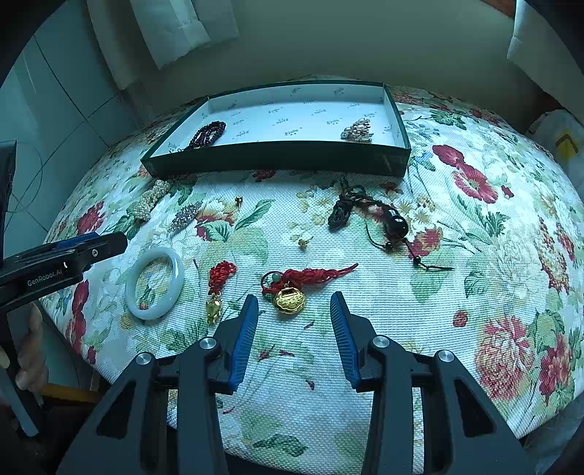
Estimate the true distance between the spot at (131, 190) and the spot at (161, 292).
21.1 cm
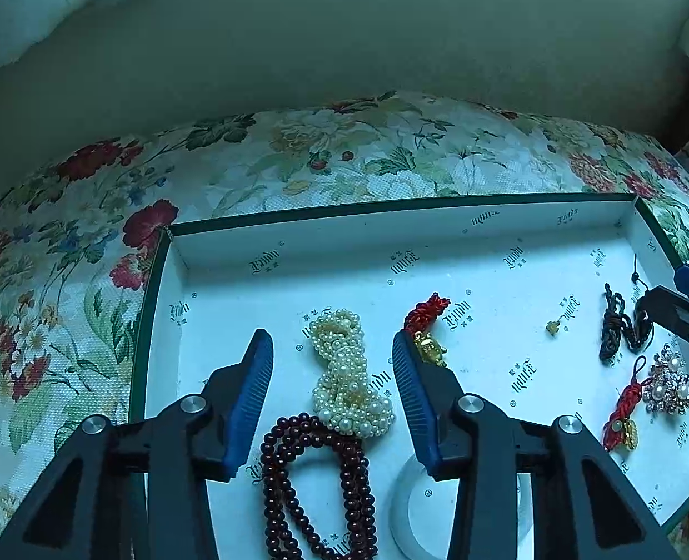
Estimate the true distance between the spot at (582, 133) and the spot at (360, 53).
30.4 cm
